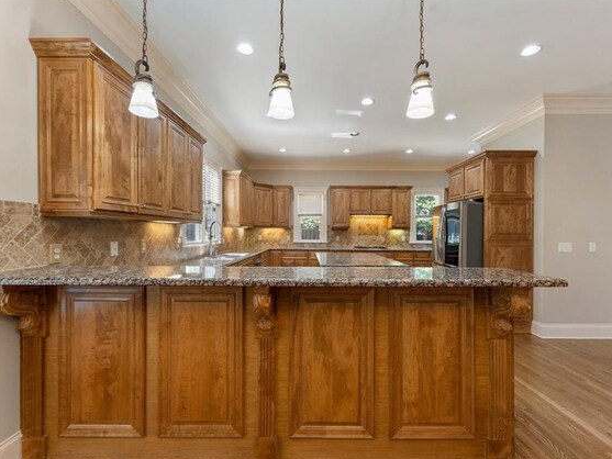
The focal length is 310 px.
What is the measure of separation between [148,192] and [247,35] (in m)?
1.53

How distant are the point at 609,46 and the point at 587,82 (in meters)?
0.77

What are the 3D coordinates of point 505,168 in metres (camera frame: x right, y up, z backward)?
(2.63, 0.80, -4.03)

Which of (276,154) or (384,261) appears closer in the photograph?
(384,261)

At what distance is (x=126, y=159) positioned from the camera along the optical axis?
6.94 ft

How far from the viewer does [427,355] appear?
1.73 metres

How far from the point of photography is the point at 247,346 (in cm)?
178

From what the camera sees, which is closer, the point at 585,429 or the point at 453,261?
the point at 585,429

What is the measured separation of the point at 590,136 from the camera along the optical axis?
382cm

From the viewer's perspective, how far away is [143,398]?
1772mm

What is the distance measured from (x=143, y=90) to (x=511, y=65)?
3.36m

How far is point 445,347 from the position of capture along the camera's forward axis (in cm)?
173

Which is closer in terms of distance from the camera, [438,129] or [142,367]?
[142,367]

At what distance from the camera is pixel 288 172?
23.9 feet

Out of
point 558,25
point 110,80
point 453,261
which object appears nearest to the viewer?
point 110,80

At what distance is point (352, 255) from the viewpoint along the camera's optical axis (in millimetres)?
3827

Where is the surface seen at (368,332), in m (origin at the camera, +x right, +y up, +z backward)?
(0.35, -0.58, -1.74)

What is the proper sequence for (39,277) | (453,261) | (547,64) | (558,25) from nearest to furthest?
1. (39,277)
2. (558,25)
3. (547,64)
4. (453,261)

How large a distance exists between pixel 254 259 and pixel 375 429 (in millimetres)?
3704

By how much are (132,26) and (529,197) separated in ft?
15.5

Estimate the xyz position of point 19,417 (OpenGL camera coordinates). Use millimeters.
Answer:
(-1602, -1054, -1782)

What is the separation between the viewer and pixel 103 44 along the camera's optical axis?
2.38 m

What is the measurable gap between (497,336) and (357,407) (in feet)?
2.86
